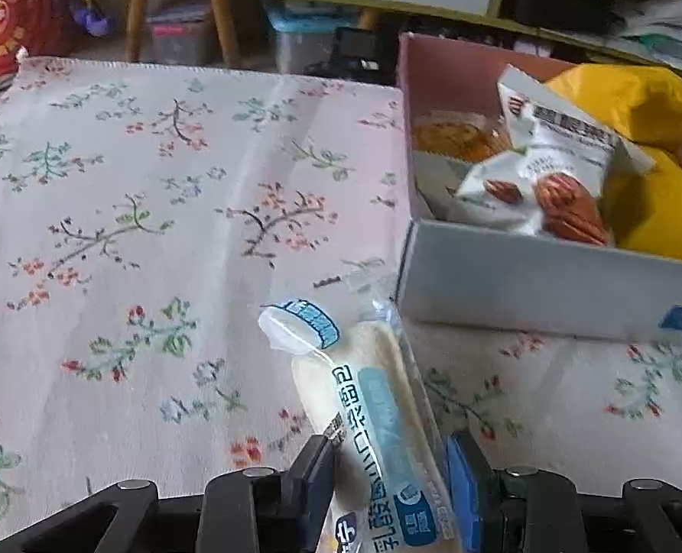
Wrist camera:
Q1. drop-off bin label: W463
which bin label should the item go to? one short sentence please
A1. it should go to the bin labelled W463.

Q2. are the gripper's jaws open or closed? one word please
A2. open

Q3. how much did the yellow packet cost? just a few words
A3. can't tell from the photo

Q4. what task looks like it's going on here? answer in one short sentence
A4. the gripper seems to be moving a wrapped snack between the floral cloth and the box.

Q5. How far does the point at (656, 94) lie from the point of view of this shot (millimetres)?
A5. It's 229 mm away.

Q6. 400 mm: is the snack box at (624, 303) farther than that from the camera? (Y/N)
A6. N.

